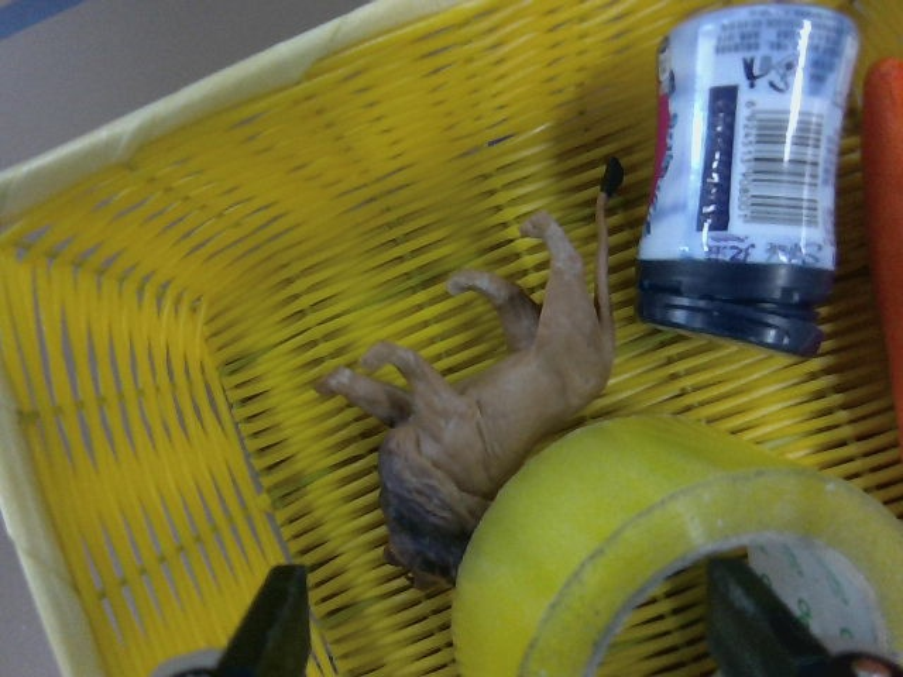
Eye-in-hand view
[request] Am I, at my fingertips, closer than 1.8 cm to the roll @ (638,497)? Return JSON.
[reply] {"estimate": false}
